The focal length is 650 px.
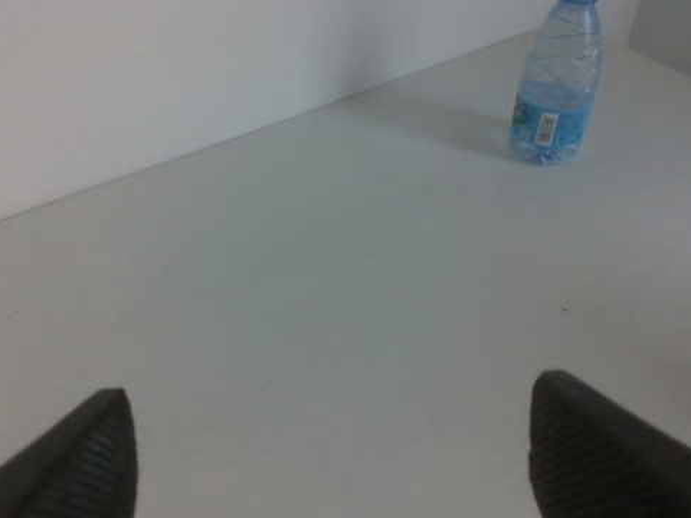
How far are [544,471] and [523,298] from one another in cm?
38.7

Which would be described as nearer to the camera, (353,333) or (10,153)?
(353,333)

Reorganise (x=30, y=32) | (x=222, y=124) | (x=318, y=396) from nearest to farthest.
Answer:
1. (x=318, y=396)
2. (x=30, y=32)
3. (x=222, y=124)

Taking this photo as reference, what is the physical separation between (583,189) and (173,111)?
1.221ft

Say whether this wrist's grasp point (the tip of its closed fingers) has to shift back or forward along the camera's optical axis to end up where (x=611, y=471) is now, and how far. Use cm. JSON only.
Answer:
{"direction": "back", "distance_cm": 2.7}

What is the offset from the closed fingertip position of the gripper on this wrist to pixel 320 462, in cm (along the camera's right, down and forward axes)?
(-1.5, 9.5, 27.8)

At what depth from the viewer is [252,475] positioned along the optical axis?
39.1 cm

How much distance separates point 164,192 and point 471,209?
274 millimetres

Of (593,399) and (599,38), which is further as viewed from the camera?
(599,38)

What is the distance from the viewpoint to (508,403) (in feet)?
1.394

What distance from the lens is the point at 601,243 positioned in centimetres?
52.8

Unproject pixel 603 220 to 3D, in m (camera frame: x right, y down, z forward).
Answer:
(0.213, -0.032, 0.547)

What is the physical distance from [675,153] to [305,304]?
376 mm

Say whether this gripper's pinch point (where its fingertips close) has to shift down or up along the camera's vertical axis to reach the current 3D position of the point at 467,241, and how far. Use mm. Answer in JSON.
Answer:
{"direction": "up", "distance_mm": 44}

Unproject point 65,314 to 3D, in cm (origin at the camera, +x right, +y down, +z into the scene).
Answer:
(-21.1, 4.2, 48.7)

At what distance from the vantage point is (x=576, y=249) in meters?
0.523

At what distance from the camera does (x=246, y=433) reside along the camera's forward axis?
1.350 ft

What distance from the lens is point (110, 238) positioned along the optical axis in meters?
0.546

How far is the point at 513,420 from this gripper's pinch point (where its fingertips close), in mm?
324

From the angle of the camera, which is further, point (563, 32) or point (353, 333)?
point (563, 32)

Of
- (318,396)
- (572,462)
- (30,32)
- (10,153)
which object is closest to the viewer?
(572,462)

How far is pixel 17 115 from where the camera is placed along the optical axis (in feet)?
1.692

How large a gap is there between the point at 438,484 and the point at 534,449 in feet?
0.943

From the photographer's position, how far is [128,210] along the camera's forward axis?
572 mm

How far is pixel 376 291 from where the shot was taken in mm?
495

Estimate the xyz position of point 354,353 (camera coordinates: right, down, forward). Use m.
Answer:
(0.007, 0.066, 0.455)

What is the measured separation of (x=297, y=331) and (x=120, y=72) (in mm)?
269
